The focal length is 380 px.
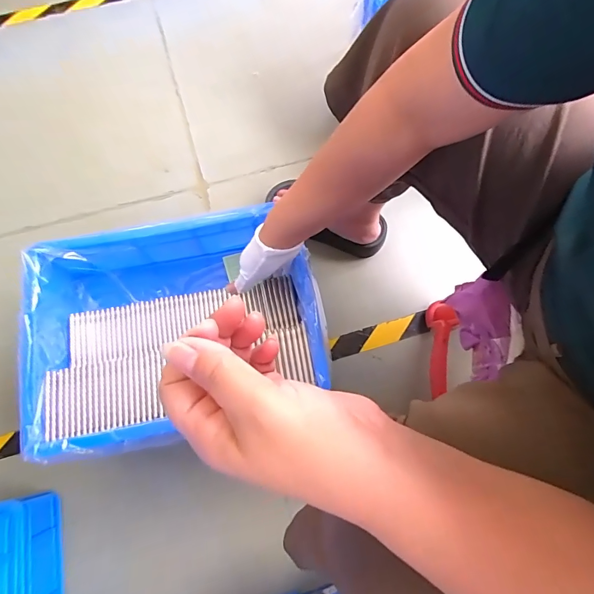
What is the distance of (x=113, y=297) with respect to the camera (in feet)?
2.15

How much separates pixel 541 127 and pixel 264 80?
0.74 meters

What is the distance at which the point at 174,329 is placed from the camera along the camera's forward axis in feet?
1.93

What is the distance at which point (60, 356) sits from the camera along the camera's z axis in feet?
1.86

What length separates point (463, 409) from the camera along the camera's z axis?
1.065 ft

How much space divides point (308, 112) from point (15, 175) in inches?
24.96

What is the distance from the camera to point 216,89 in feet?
2.95

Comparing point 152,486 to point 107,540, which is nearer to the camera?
point 107,540

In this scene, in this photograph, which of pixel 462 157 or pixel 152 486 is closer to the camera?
pixel 462 157

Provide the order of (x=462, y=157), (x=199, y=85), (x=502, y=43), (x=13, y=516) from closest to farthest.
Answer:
1. (x=502, y=43)
2. (x=462, y=157)
3. (x=13, y=516)
4. (x=199, y=85)

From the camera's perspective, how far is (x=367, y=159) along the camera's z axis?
36.5cm

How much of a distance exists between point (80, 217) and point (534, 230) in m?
0.82

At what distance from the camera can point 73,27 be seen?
0.94 metres

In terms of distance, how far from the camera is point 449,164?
40.9 centimetres

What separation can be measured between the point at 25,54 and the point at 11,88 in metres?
0.09

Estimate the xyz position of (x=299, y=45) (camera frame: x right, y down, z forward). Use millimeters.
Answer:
(7, -629, 945)

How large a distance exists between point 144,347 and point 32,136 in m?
0.51

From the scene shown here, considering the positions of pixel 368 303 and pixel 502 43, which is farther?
pixel 368 303

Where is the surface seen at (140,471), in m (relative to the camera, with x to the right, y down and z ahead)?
(-0.314, 0.350, 0.757)

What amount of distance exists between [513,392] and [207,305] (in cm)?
43.7

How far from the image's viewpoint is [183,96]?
0.91 m

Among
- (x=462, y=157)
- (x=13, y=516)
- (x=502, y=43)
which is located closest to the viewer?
(x=502, y=43)

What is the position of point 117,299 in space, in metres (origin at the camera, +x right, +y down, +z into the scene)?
(-0.312, 0.005, 0.657)
